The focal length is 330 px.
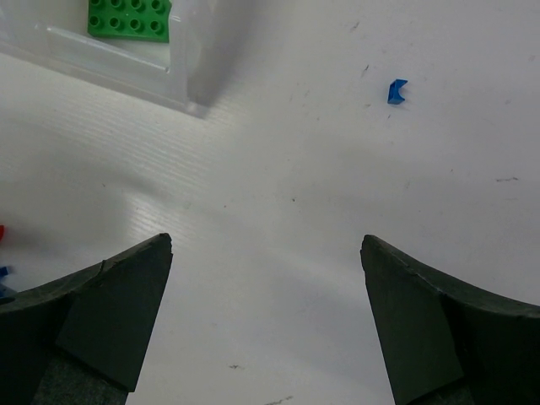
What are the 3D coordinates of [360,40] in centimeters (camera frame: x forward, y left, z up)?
(27.2, -6.9, 13.3)

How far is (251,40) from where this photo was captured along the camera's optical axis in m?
0.273

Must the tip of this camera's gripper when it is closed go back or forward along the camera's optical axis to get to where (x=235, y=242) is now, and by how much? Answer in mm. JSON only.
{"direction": "forward", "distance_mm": 135}

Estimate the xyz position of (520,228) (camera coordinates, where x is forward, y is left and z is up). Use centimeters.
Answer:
(27.9, -20.7, -2.3)

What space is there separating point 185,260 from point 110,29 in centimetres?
19.8

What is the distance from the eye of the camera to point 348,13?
27.0cm

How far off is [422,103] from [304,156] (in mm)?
107

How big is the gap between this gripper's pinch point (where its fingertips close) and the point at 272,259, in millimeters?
139

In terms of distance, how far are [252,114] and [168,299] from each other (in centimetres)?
17.5

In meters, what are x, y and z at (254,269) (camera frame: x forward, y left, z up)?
(0.286, 0.019, -0.059)

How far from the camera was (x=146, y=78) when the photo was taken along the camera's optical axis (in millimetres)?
241

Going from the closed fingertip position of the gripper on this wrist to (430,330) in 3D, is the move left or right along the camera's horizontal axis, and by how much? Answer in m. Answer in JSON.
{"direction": "right", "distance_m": 0.044}

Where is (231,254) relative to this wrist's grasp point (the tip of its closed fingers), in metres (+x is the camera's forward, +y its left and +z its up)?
(0.136, 0.033, -0.028)

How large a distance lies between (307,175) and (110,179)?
169 millimetres

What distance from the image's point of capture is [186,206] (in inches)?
11.15

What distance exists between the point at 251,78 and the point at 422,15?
14.9cm

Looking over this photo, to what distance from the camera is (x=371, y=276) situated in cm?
13.4

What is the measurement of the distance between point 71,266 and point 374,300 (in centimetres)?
27.1

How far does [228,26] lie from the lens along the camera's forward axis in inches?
10.72

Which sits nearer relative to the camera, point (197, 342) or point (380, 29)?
point (380, 29)

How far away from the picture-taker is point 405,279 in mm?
98

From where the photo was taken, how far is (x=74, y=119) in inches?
11.02

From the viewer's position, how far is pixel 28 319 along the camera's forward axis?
0.066 m
